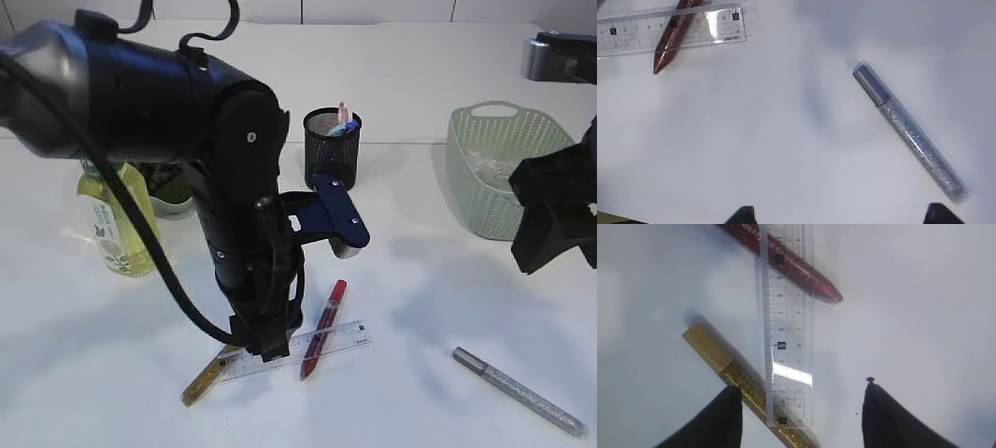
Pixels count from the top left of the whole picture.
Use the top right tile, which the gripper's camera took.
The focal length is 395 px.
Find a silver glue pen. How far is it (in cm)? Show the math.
Position in the image: (912, 134)
Edges: (857, 65), (963, 199)
Apparent span = sqrt((963 - 857)^2 + (199 - 65)^2) = 171 px
Physical span: about 13.2 cm
Depth = focal length * physical span / apparent span = 395 * 13.2 / 171 = 30.5 cm
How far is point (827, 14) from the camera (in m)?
0.30
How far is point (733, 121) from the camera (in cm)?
32.5
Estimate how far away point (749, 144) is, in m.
0.33
